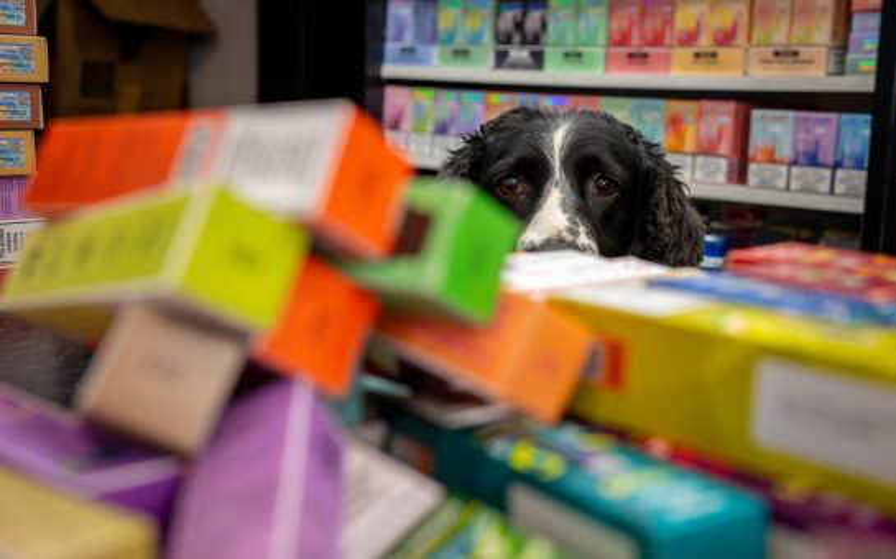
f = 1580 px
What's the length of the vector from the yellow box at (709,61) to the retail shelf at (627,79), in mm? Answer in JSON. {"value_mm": 122}
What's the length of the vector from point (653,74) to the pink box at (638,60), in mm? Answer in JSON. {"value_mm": 34}
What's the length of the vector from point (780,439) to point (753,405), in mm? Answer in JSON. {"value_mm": 26}
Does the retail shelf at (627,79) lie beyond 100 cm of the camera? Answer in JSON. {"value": true}
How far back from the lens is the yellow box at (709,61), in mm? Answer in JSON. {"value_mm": 2006}
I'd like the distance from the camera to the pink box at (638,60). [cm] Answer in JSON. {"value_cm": 207.8}
